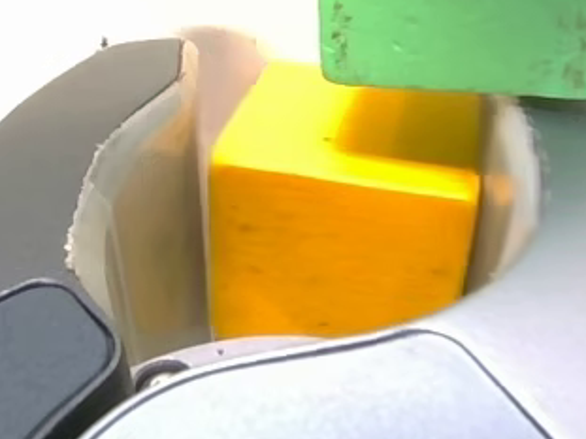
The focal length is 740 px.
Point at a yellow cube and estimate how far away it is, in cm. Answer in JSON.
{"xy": [343, 189], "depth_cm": 10.5}
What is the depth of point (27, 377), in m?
0.065
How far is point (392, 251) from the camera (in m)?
0.107
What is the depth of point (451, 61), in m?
0.092
